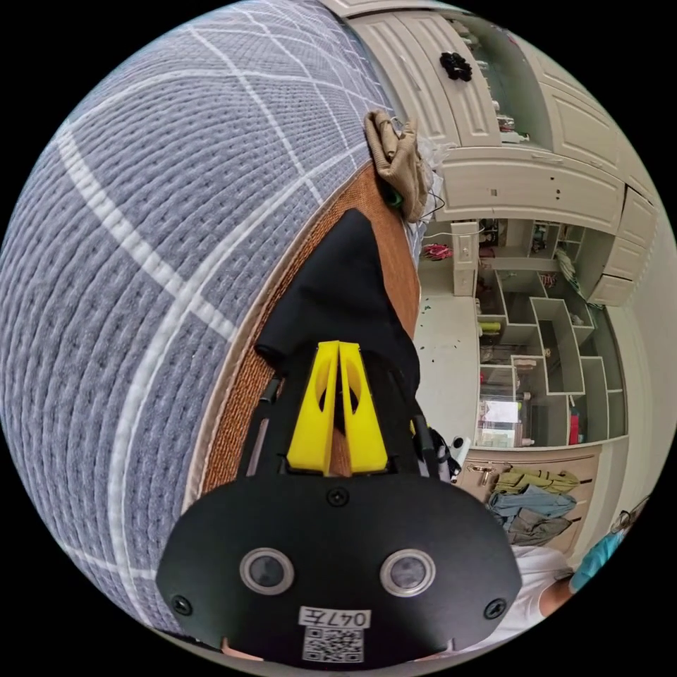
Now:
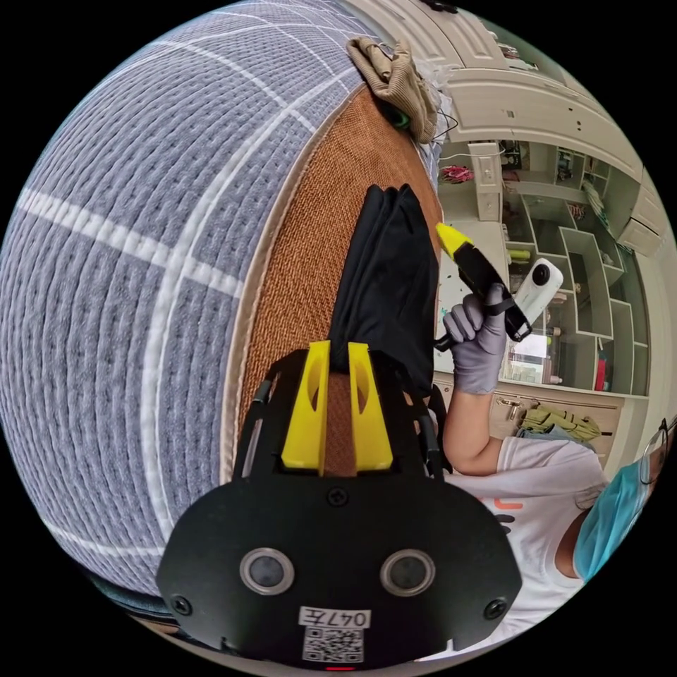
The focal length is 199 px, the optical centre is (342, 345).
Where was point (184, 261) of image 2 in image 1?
[193, 296]
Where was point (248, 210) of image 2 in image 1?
[255, 266]
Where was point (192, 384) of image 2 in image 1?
[174, 412]
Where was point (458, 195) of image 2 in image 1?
[436, 272]
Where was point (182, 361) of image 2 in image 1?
[170, 387]
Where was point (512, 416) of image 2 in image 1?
[484, 481]
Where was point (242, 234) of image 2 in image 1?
[246, 286]
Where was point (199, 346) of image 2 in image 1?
[189, 378]
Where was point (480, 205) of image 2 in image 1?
[456, 281]
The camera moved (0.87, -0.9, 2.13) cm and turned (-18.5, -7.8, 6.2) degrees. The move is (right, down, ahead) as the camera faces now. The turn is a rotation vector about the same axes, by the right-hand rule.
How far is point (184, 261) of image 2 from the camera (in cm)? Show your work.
Same point in image 1: (193, 296)
Lens distortion: too large to triangulate
Depth ~ 12.8 cm
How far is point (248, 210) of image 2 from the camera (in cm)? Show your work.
Same point in image 1: (255, 266)
Lens distortion: too large to triangulate
Depth ~ 16.8 cm
